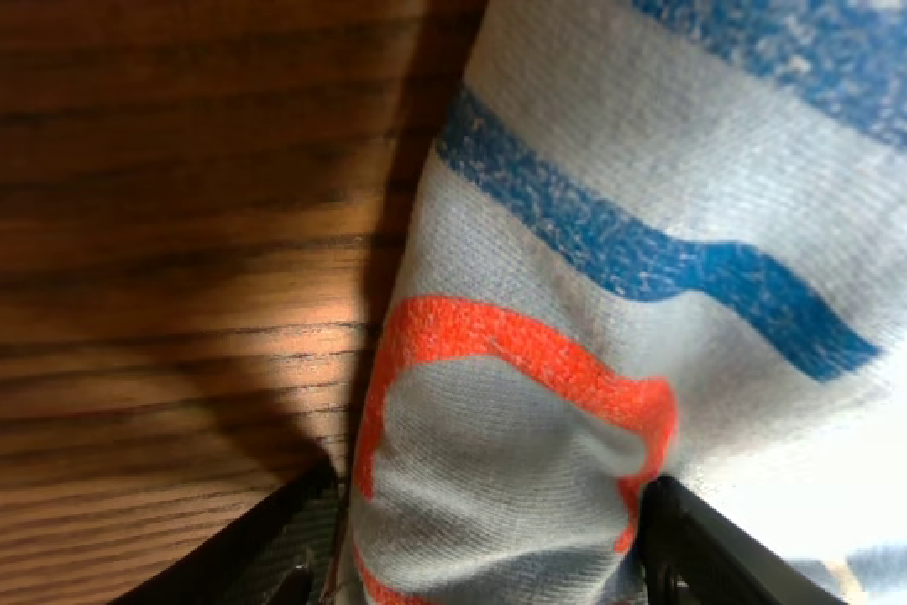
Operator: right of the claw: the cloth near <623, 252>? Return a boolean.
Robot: True
